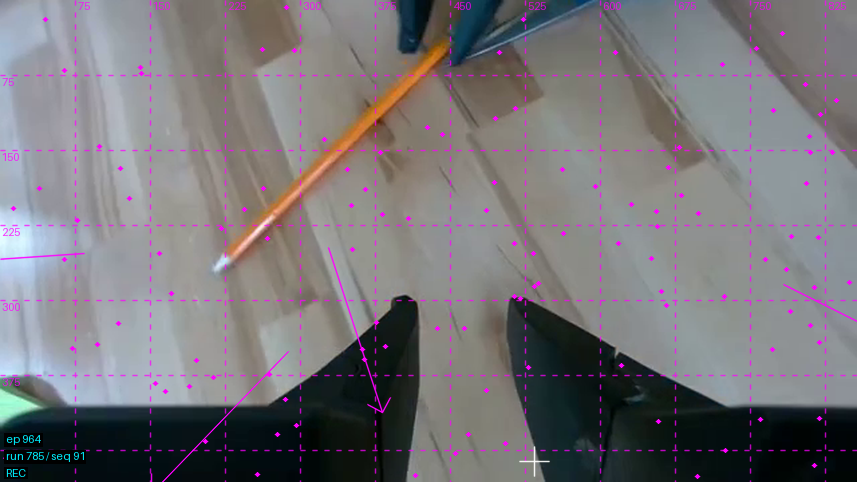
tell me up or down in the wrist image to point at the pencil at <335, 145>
Up.

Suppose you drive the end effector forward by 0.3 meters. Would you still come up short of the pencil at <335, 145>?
No.

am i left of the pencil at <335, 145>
No.

